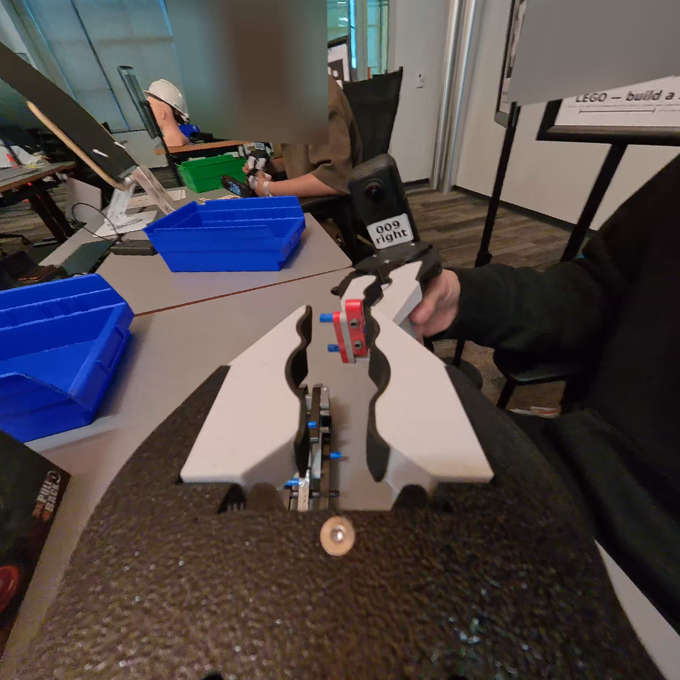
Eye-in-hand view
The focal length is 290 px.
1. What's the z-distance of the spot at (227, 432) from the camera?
7.3 cm.
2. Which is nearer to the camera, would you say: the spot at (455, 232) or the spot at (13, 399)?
The spot at (13, 399).
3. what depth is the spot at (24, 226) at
354.5 cm.
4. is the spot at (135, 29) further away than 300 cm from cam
Yes.
